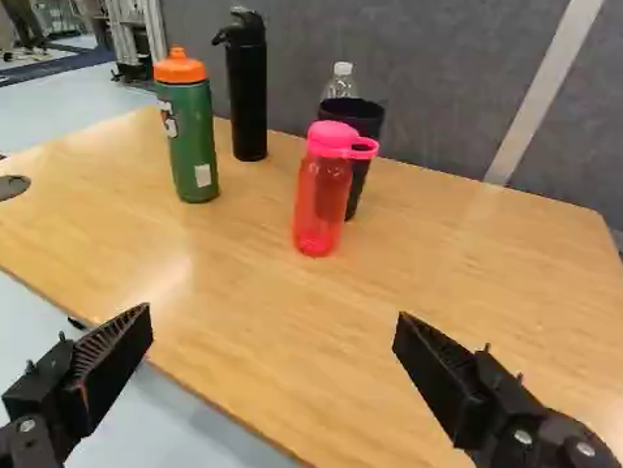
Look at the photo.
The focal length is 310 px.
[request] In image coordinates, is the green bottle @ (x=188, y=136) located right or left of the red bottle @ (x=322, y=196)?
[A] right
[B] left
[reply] [B]
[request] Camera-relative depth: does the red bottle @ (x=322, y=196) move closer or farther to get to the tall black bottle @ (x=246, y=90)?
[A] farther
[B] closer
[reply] [A]
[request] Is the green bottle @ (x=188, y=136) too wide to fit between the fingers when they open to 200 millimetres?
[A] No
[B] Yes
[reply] [A]
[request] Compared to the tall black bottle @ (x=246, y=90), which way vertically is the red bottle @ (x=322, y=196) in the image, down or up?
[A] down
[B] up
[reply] [A]
